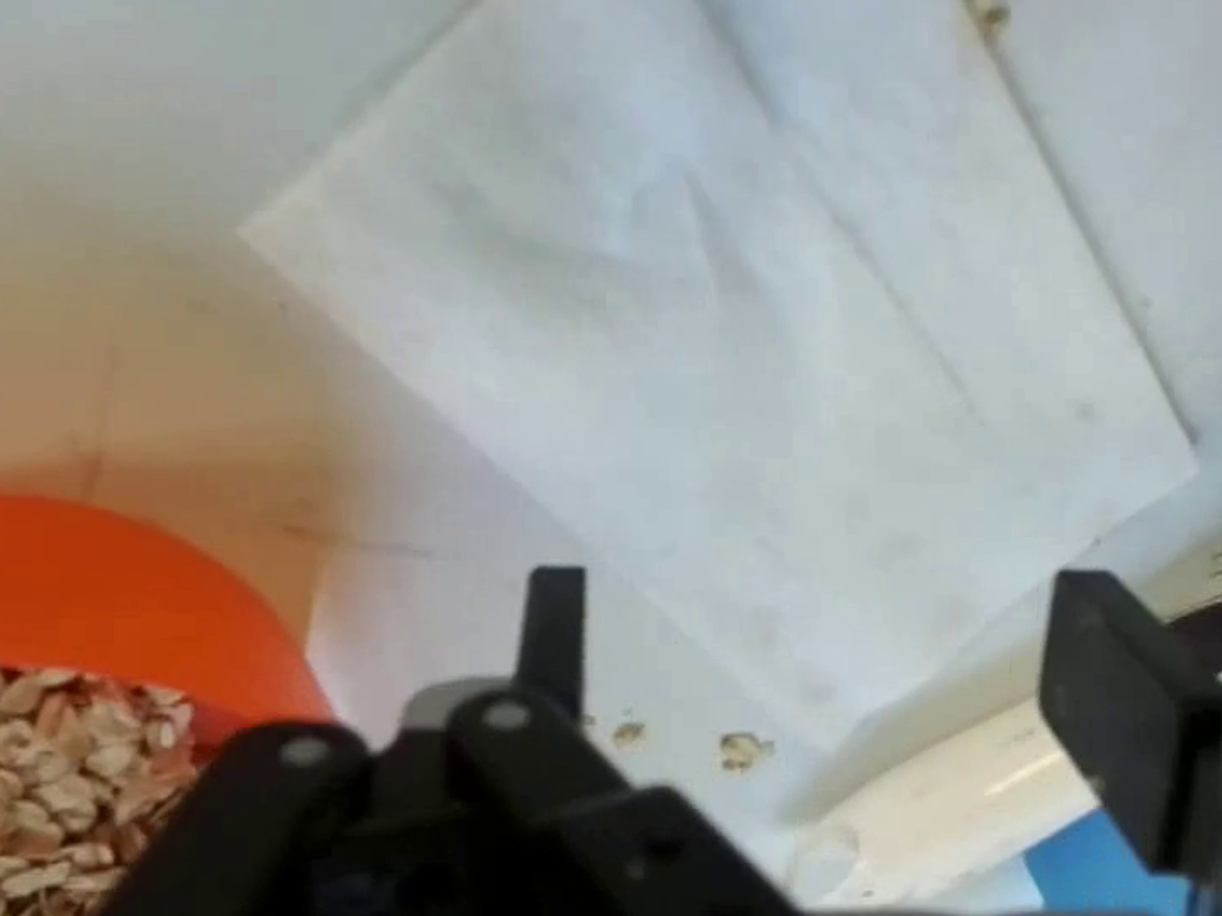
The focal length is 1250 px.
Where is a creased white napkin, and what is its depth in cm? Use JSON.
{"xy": [685, 230], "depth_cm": 18.5}
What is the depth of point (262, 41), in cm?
15.3
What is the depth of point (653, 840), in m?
0.095
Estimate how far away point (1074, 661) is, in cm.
16.2
